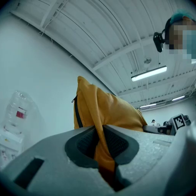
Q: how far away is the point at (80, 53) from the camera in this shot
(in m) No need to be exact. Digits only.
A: 1.38
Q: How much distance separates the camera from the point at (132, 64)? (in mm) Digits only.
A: 1489
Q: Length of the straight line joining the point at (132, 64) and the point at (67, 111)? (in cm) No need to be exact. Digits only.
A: 219
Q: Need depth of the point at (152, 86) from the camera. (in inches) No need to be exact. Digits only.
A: 77
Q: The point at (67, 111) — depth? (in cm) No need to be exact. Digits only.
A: 104
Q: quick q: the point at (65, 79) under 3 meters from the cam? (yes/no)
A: yes
